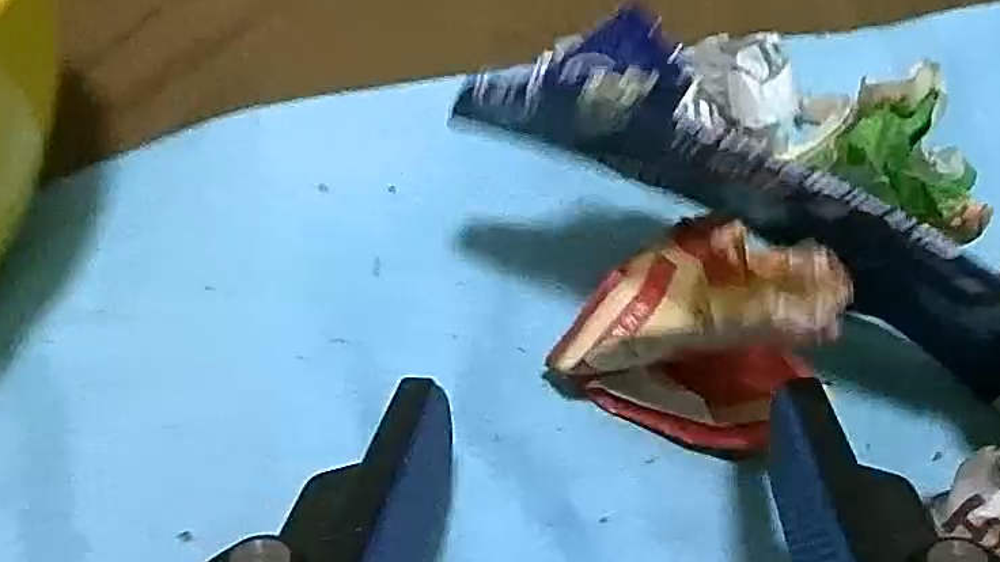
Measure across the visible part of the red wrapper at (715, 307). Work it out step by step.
True size ≈ 3.9 cm
Endpoints: (639, 427), (761, 236)
Apparent size = √((761 - 639)² + (427 - 236)²) = 227 px
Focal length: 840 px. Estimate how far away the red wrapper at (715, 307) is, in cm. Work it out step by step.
Distance from the camera = focal length × true size / apparent size = 840 × 3.9 / 227 = 14.4 cm
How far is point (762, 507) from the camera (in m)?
0.130
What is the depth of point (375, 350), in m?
0.142
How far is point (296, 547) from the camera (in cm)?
8.0
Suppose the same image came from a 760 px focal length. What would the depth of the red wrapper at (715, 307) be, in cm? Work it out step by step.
Distance from the camera = focal length × true size / apparent size = 760 × 3.9 / 227 = 13.1 cm
